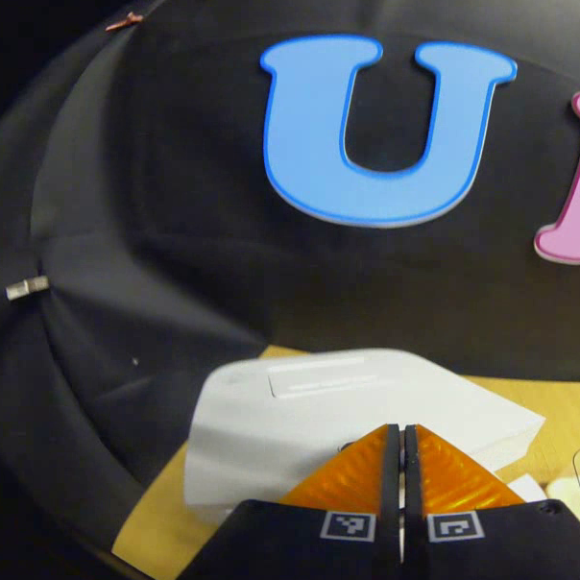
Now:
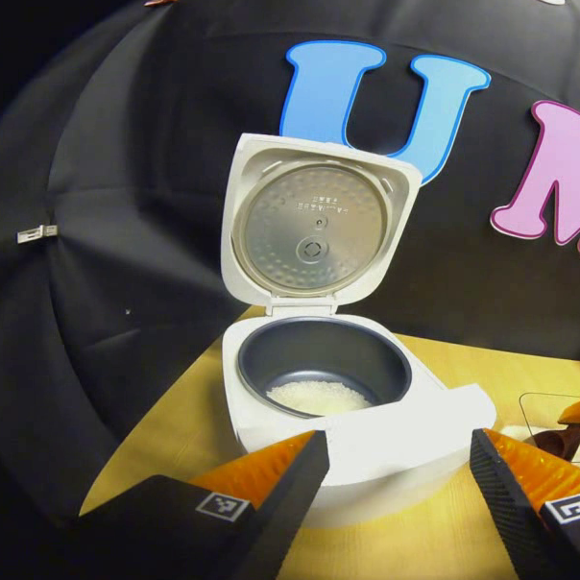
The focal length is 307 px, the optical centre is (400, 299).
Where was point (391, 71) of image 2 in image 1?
[391, 66]
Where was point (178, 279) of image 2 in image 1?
[182, 325]
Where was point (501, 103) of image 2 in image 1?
[533, 98]
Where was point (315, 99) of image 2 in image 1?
[302, 108]
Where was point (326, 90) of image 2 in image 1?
[313, 96]
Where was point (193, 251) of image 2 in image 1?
[193, 294]
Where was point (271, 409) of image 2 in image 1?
hidden
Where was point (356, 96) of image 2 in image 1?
[352, 100]
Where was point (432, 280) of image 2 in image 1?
[469, 316]
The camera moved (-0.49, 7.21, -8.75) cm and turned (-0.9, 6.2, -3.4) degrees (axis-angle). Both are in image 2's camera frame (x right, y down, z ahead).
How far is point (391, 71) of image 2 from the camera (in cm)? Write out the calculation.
Same point in image 1: (391, 66)
Lens distortion: too large to triangulate
Depth by eye ≈ 35.6 cm
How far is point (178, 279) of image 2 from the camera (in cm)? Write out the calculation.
Same point in image 1: (182, 325)
Lens distortion: too large to triangulate
Depth by eye ≈ 54.4 cm
